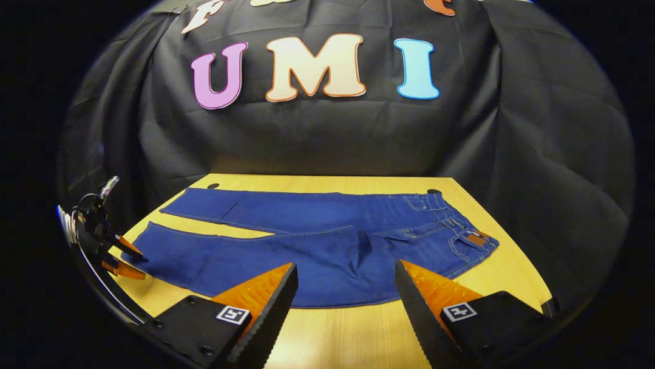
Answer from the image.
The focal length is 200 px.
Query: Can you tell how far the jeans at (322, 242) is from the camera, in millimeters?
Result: ~374 mm.
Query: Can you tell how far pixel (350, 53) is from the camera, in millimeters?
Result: ~594 mm.
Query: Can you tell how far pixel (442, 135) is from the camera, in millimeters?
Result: ~715 mm.
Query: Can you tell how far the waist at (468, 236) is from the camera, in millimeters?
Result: ~338 mm.
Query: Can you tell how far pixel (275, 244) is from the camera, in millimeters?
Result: ~385 mm.
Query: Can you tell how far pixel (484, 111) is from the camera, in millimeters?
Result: ~635 mm.
